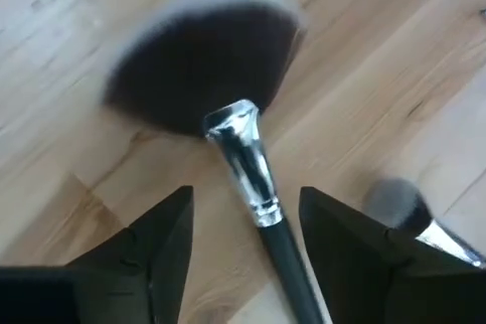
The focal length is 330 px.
Q1. Will a move to the left bring the gripper farther from the slim black makeup brush seen at column 198, row 72?
A1. no

Q2. Which side of the image would the small brush seen at column 394, row 206 move toward on its way to the slim black makeup brush seen at column 198, row 72, the left or the right?
A2. left

Q3. Going by the photo, to move the silver ferrule seen at column 231, row 131 to where the small brush seen at column 394, row 206 is, would you go right or left?
A3. right

